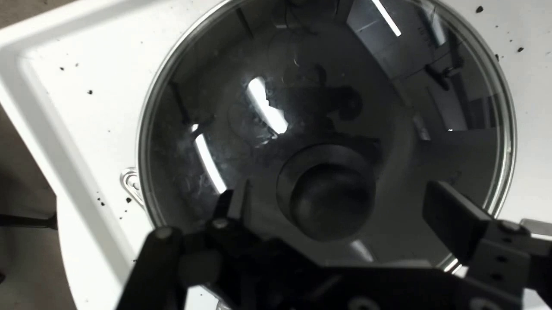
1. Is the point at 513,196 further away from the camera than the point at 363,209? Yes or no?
Yes
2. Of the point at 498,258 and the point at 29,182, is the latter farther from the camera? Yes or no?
Yes
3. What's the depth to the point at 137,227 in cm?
35.8
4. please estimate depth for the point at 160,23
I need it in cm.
28.3
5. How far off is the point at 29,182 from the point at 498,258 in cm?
153.2
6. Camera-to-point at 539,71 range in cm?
28.3
